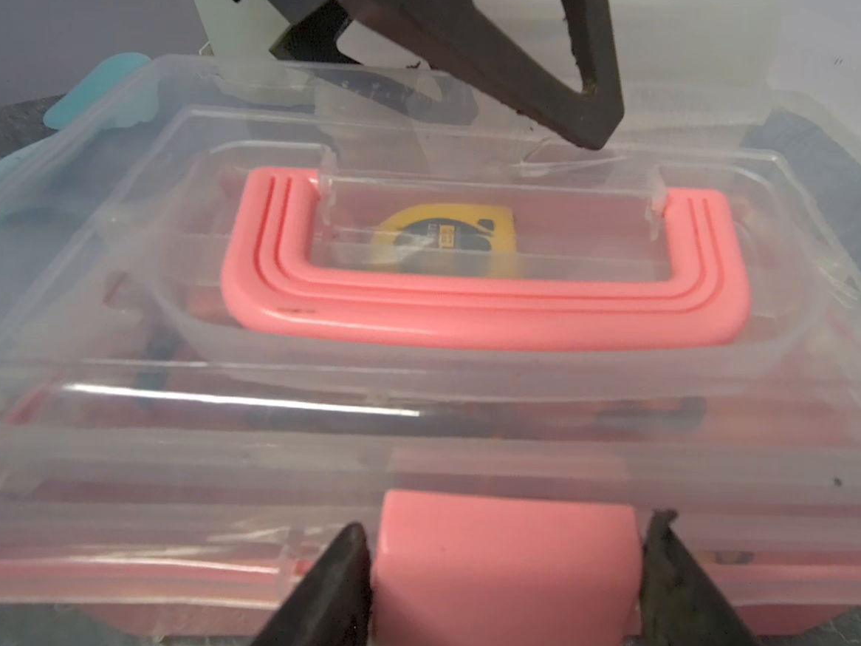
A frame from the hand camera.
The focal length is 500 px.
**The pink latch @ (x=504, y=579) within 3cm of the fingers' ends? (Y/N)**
Y

